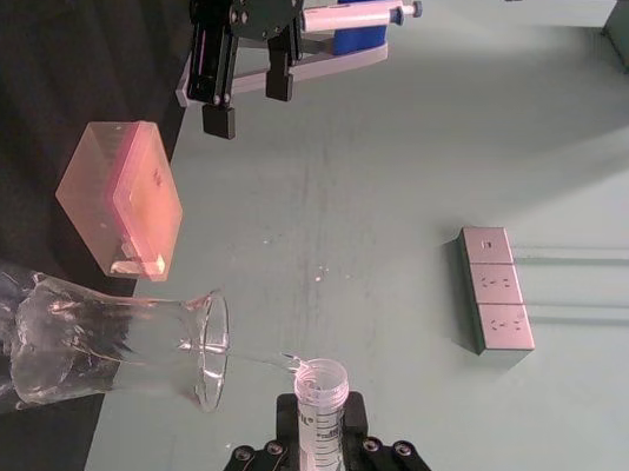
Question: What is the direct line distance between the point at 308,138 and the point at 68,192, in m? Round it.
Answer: 0.79

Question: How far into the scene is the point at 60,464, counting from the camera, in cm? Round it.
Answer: 34

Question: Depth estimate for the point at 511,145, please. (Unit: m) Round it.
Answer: 1.09

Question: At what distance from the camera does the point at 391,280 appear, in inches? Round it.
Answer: 35

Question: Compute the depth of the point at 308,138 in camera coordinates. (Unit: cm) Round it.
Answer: 108

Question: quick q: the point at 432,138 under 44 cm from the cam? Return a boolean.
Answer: false

